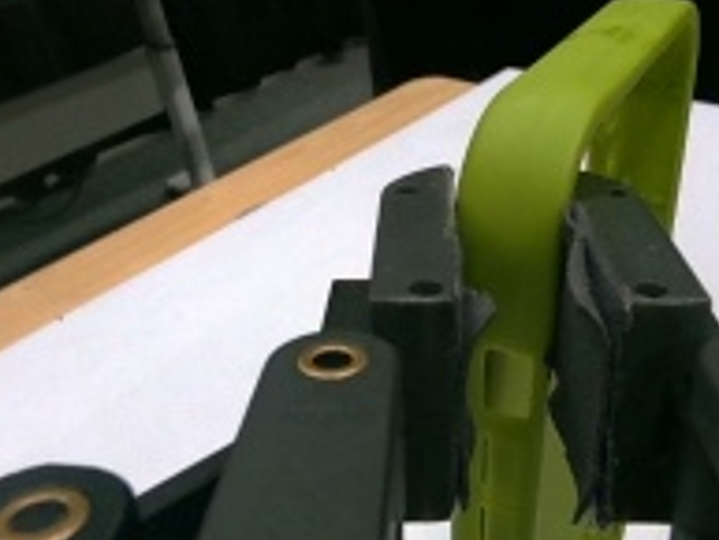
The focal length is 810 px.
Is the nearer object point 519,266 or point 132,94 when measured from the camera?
point 519,266

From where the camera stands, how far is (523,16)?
1.50m

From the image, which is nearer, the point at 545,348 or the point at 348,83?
the point at 545,348

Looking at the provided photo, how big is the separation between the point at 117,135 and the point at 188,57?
11.66 inches

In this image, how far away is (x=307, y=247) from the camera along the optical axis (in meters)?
0.47

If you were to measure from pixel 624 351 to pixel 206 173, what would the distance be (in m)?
1.92

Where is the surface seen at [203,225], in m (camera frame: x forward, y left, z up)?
(0.554, 0.102, 0.030)

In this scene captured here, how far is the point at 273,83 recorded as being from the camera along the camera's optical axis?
2577mm

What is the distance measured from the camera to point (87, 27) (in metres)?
2.09

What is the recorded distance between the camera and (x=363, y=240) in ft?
1.54

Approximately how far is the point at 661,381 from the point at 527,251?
26 millimetres

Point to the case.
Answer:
[594, 121]

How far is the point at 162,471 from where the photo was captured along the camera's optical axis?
34.1 cm

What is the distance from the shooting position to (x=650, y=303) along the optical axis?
0.08m

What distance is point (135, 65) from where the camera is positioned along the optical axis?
1.85m

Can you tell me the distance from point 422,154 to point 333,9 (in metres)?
2.19

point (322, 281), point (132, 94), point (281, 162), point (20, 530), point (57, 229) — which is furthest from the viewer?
point (57, 229)

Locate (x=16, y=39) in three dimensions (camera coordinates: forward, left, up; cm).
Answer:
(199.2, 79.5, 54.2)
